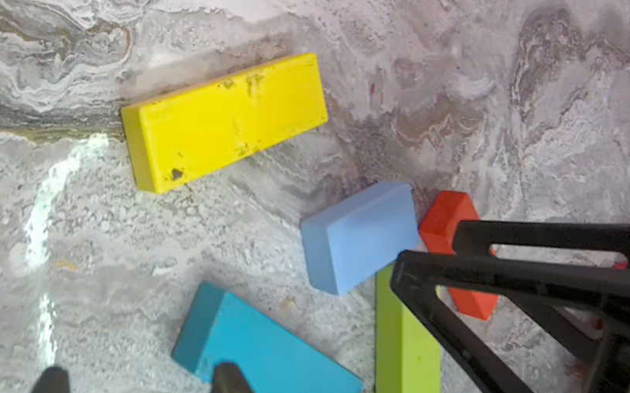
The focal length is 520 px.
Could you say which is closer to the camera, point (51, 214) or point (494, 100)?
point (51, 214)

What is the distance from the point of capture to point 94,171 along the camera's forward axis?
0.167 metres

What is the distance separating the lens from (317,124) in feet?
0.746

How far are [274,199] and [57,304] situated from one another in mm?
100

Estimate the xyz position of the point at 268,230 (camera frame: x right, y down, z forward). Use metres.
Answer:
(-0.021, 0.013, 0.231)

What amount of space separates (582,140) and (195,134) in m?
0.364

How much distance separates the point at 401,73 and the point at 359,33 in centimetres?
3.7

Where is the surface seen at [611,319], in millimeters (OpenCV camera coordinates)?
(74, 28, 182)

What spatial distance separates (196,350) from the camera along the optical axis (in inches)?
7.56

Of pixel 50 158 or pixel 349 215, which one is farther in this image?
pixel 349 215

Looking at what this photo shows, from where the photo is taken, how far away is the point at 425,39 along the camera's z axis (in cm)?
31.1

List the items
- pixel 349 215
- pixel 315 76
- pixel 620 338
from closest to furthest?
pixel 620 338
pixel 315 76
pixel 349 215

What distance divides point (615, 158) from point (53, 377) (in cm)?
50.6

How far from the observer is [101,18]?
16.3 centimetres

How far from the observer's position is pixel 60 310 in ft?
0.534

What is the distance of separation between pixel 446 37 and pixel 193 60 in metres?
0.179

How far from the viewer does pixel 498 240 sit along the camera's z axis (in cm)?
28.3

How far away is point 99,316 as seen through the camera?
17.4cm

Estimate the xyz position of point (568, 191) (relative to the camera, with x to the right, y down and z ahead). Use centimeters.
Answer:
(16.5, -0.9, 44.7)

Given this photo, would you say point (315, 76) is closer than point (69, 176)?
No

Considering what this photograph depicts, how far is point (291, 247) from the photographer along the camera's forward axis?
242 millimetres

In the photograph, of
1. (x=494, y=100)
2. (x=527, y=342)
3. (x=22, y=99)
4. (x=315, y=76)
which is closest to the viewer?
(x=22, y=99)

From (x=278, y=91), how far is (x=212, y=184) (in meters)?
0.043
